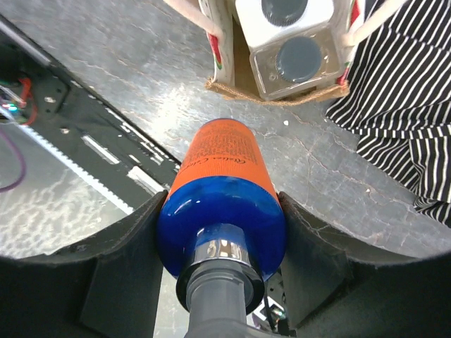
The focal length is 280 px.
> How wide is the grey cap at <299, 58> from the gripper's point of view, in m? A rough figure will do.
My estimate is 0.03 m.
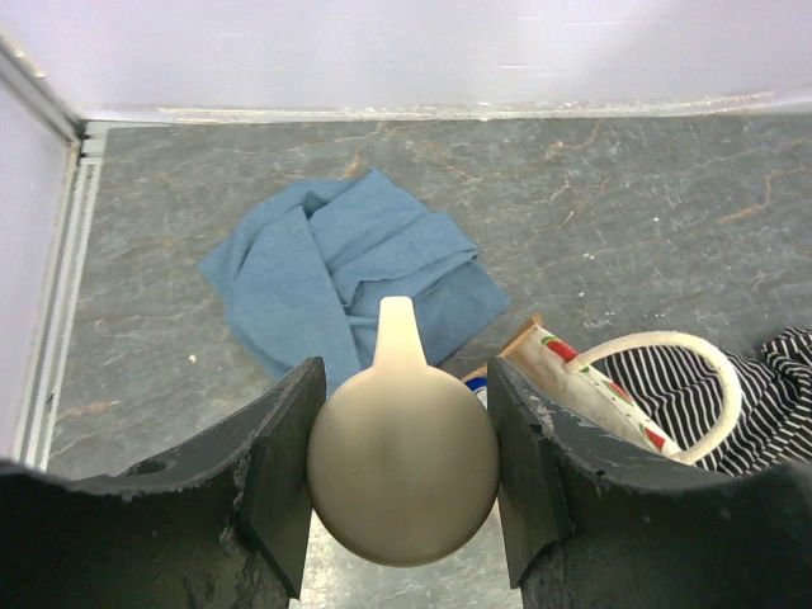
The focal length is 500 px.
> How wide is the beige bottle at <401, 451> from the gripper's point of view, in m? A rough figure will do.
My estimate is 0.05 m.
